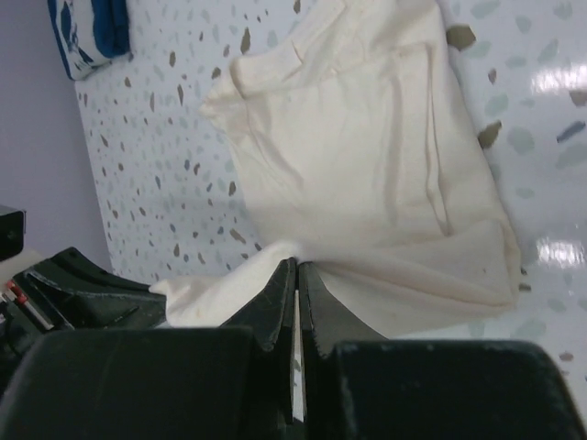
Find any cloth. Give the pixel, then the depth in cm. (367,183), 31 centimetres
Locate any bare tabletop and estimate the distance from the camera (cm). Can't see any bare tabletop.
